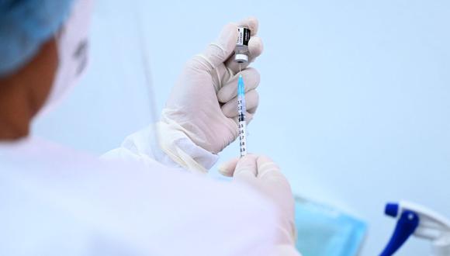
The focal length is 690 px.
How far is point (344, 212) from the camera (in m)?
0.717
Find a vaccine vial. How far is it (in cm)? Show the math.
Position in the image: (242, 45)
Opposite edges: (240, 62), (243, 25)
Apparent span = √((243 - 240)² + (62 - 25)²) = 37 px
Actual span ≈ 3.6 cm
Depth = focal length × actual span / apparent span = 690 × 3.6 / 37 = 67.1 cm
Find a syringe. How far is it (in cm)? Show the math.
Position in the image: (241, 115)
Opposite edges: (240, 74), (243, 156)
Apparent span = √((243 - 240)² + (156 - 74)²) = 82 px
Actual span ≈ 8.0 cm
Depth = focal length × actual span / apparent span = 690 × 8.0 / 82 = 67.3 cm
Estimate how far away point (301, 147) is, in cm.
77.3
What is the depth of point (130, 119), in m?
0.475
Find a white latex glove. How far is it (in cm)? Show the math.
Position in the image: (209, 97)
Opposite edges: (175, 160), (254, 19)
Apparent span = √((254 - 175)² + (160 - 19)²) = 162 px
Actual span ≈ 16.1 cm
Depth = focal length × actual span / apparent span = 690 × 16.1 / 162 = 68.6 cm
